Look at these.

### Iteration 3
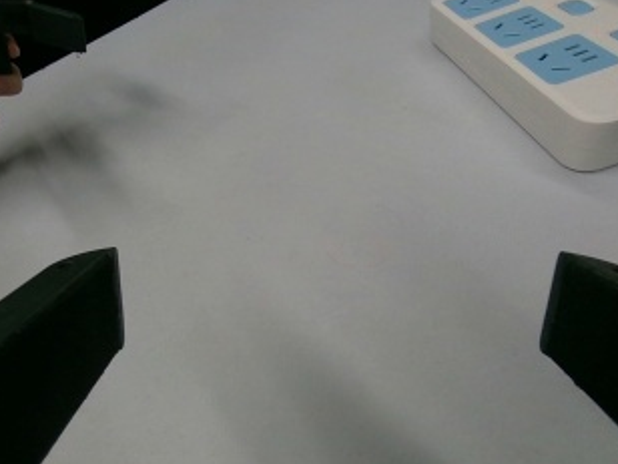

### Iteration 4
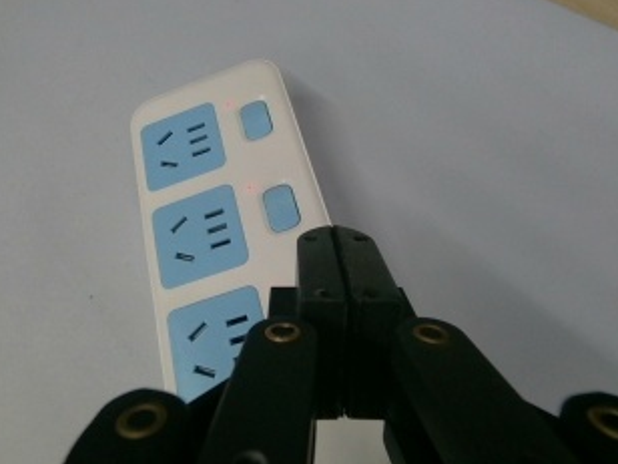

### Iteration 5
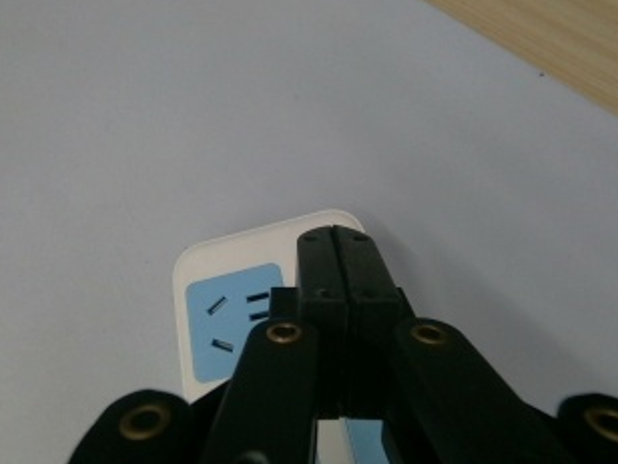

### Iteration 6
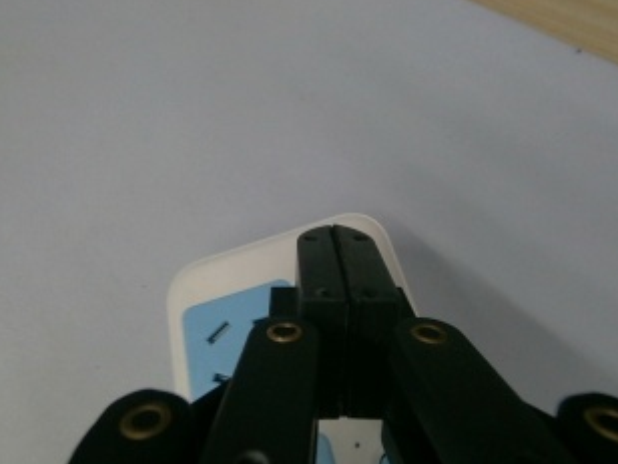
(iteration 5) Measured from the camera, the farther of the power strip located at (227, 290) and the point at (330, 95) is the point at (330, 95).
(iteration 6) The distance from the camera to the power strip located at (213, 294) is 12.9 centimeters.
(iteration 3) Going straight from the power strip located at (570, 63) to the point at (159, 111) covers 28.0 centimeters.
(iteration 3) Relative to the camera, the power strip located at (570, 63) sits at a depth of 21.2 centimeters.
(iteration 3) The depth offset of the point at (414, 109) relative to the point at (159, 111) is -8.0 centimeters.
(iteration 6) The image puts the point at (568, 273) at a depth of 14.1 centimeters.
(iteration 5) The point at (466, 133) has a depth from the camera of 19.2 centimeters.
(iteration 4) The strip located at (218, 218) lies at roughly 16.2 centimeters from the camera.
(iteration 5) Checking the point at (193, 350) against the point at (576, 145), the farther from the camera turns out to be the point at (576, 145).
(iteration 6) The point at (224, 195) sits 17.8 centimeters from the camera.
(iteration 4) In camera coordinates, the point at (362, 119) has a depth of 20.1 centimeters.
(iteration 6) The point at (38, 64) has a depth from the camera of 24.2 centimeters.
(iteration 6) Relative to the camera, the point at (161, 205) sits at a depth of 18.2 centimeters.
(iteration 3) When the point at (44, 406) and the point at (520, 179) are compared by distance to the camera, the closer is the point at (44, 406).
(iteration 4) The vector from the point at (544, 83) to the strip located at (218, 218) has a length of 15.0 centimeters.
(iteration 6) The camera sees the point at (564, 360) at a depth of 13.1 centimeters.
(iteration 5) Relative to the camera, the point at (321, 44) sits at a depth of 22.1 centimeters.
